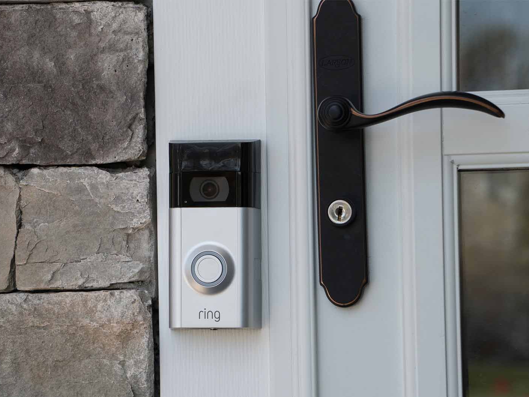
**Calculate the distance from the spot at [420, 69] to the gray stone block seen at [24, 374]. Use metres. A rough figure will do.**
0.35 metres.

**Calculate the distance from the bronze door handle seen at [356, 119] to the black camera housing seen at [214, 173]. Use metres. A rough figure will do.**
0.10 metres.

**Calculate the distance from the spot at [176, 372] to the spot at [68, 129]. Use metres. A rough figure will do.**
0.19 metres.

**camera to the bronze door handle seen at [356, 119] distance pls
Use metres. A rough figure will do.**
0.50 metres.

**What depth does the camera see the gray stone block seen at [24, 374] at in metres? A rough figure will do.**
0.52 metres.

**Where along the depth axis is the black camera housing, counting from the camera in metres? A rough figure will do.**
0.51 metres.

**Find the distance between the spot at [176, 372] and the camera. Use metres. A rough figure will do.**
0.53 metres.

